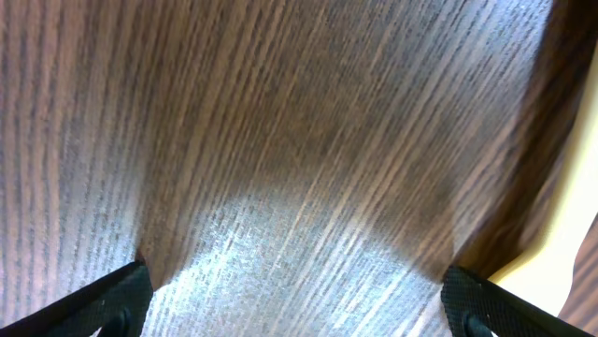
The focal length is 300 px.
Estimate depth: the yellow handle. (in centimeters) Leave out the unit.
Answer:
9.5
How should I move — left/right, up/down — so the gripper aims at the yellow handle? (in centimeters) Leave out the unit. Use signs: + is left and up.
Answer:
-7.6, +0.1
